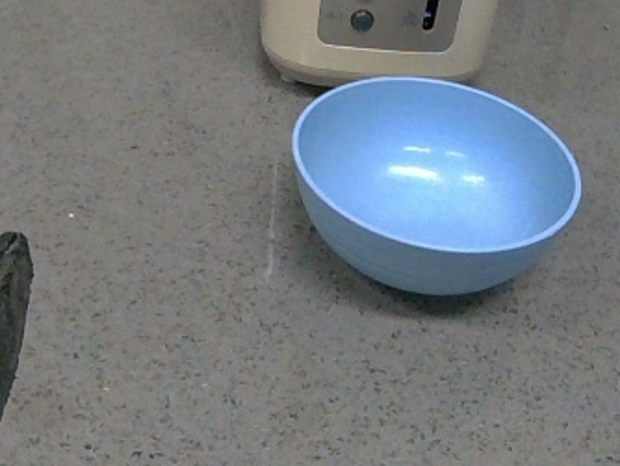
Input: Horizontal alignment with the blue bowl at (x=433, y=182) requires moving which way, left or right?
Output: right
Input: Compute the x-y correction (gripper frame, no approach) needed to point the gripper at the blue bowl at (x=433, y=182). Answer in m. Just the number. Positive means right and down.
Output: (0.087, 0.169)
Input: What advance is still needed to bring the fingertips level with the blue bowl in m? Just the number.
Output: 0.264
